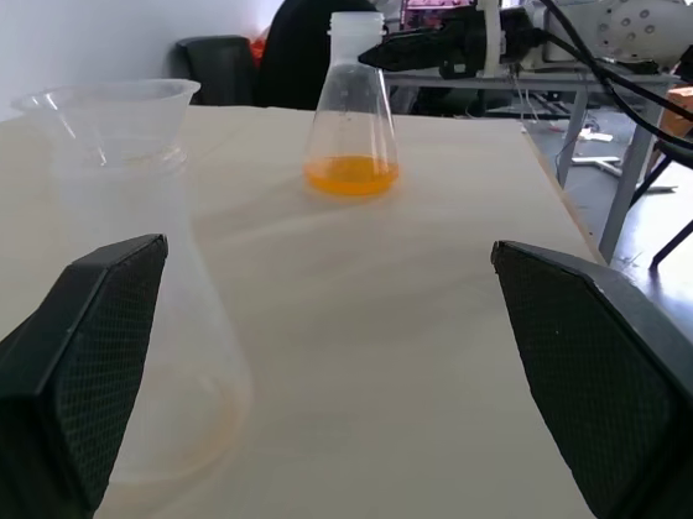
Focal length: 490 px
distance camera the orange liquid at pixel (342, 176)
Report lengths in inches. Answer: 17.2 in
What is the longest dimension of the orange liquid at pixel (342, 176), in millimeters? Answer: 86 mm
